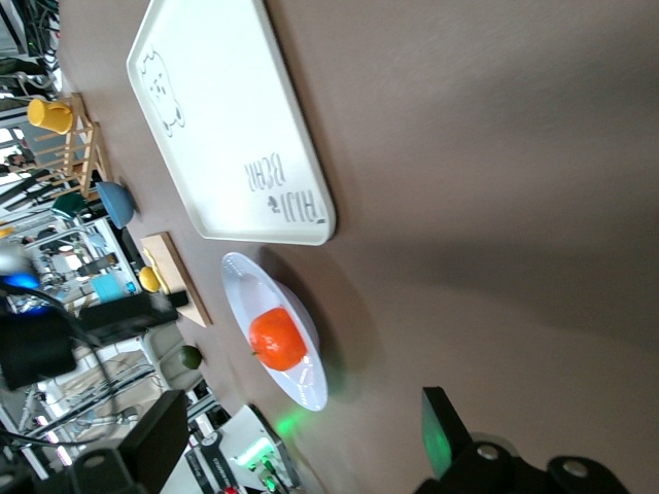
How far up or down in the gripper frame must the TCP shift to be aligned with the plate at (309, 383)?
14.0 cm down
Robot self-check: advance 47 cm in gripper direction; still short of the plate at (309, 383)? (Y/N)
N
